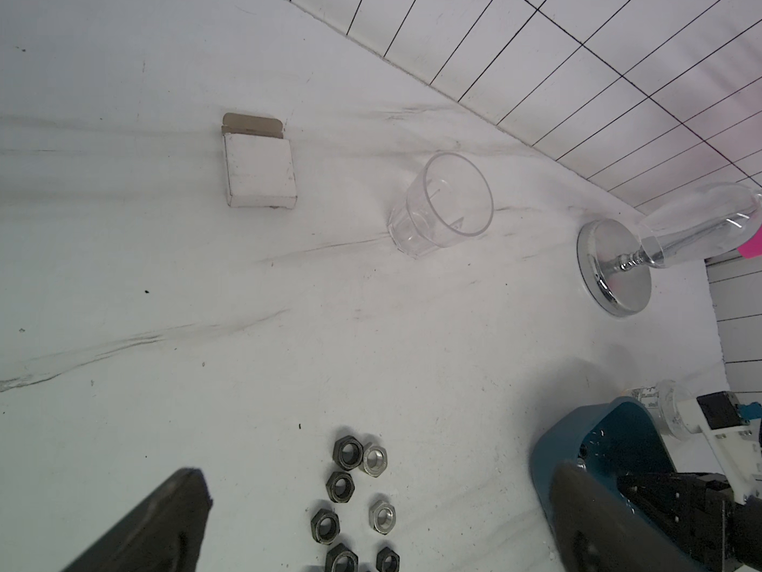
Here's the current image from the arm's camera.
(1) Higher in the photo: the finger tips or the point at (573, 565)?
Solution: The finger tips.
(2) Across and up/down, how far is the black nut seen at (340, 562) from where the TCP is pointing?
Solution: 19 mm to the left; 245 mm down.
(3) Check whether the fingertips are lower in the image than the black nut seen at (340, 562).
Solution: No.
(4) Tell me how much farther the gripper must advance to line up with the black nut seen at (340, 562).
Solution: Approximately 105 mm.
